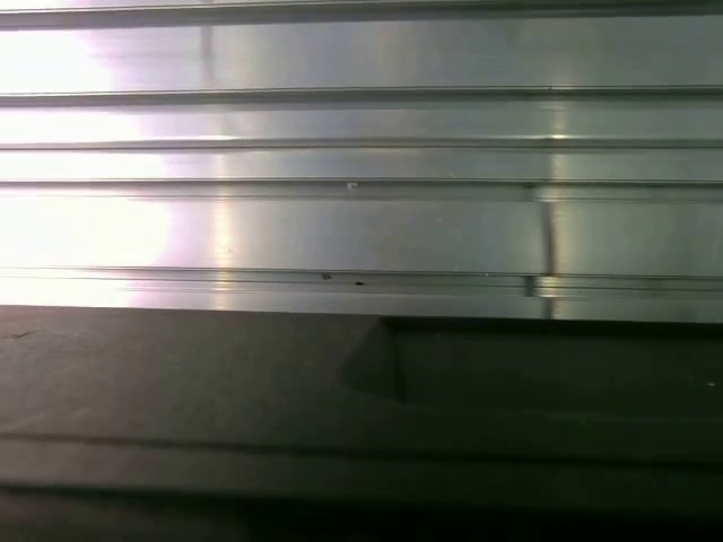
From where the picture was taken, the point at x=201, y=131 is about 20.3 centimeters away.
The picture puts the point at x=338, y=290 at a depth of 21.5 centimeters.
By my estimate, the point at x=328, y=162 is 20.2 centimeters from the camera.
Between the point at x=338, y=290 and the point at x=505, y=28, the distance is 13.6 centimeters.
From where the picture was taken, the point at x=505, y=28 is about 19.1 centimeters away.
From the lens, the point at x=212, y=221 is about 21.2 centimeters away.
